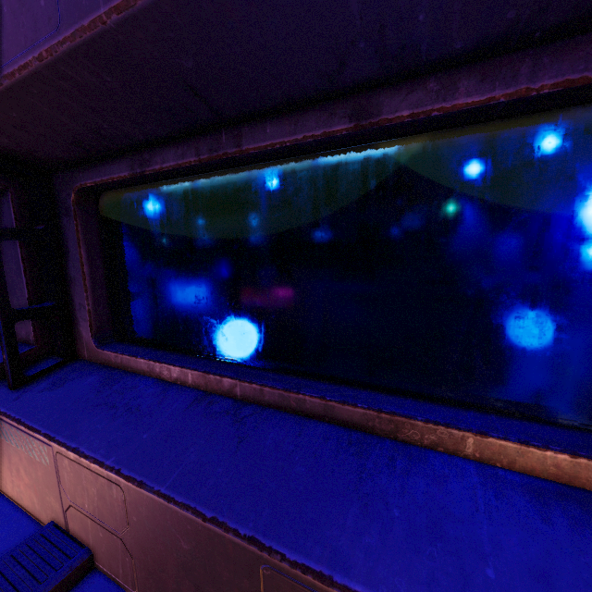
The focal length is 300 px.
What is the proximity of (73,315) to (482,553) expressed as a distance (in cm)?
273

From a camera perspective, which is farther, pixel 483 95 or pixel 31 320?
pixel 31 320

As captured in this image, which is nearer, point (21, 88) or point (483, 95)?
point (483, 95)

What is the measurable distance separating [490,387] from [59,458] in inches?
83.3

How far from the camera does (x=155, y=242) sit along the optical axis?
6.54 feet

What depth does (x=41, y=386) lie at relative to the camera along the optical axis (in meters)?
2.05

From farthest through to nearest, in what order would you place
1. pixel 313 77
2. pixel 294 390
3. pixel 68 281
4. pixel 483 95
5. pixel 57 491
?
pixel 68 281 > pixel 57 491 > pixel 294 390 > pixel 313 77 > pixel 483 95

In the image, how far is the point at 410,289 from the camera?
4.28 feet

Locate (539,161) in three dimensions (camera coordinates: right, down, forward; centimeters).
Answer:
(86, -47, 104)

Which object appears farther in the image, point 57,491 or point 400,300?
point 57,491

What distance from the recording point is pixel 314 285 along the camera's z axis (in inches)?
59.4

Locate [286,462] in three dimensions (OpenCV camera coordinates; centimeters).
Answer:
(-4, 69, 124)

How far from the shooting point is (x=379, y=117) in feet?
3.59

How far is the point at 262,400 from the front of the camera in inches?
61.2

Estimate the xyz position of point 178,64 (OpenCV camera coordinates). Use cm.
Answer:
(-42, -83, 106)

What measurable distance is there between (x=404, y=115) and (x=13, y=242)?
2.85 metres

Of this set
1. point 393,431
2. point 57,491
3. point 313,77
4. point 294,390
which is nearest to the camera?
point 313,77

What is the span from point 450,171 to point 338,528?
1362 mm

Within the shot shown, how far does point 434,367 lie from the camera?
1310mm

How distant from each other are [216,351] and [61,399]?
1.02 meters

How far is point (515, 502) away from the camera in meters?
0.98

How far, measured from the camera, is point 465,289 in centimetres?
121

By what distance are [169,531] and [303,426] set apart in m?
0.67
